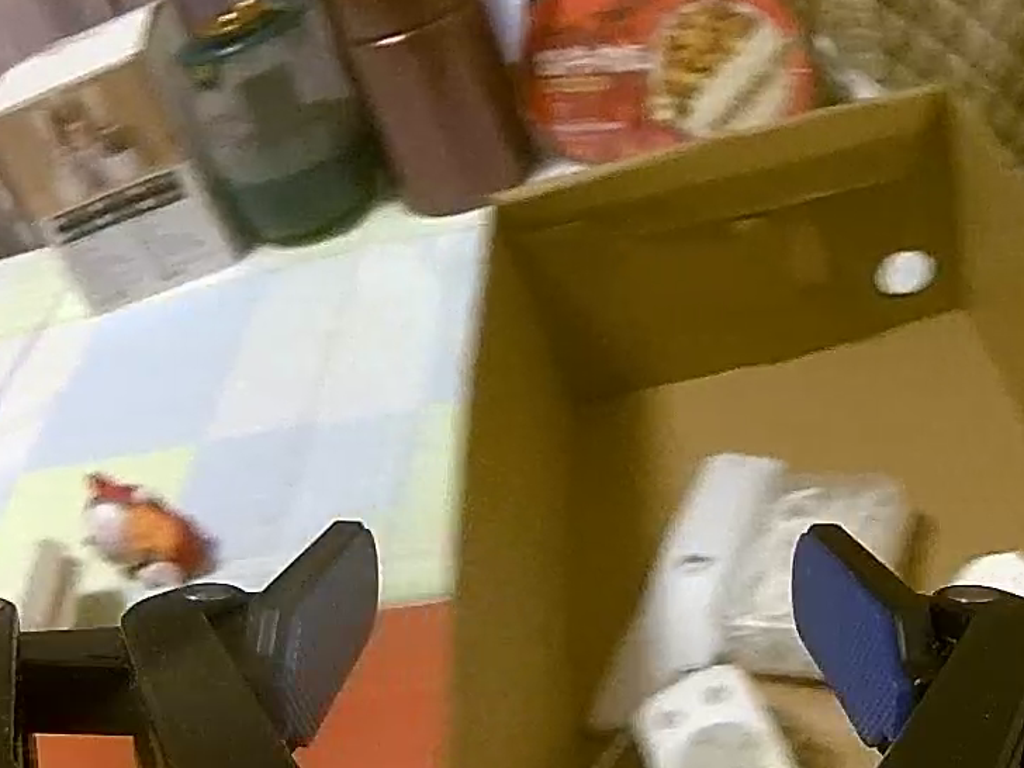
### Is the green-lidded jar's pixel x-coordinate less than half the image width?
yes

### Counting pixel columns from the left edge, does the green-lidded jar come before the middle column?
yes

